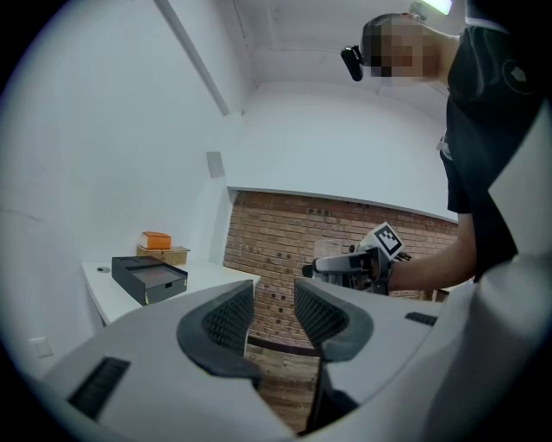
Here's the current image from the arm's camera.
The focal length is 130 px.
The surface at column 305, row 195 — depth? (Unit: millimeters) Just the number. 1008
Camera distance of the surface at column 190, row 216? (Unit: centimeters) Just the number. 87.7
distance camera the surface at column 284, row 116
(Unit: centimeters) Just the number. 111.2
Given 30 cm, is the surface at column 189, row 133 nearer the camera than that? no
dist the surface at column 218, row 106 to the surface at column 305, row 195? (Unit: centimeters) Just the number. 113.6
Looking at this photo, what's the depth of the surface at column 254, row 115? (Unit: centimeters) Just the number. 117.2
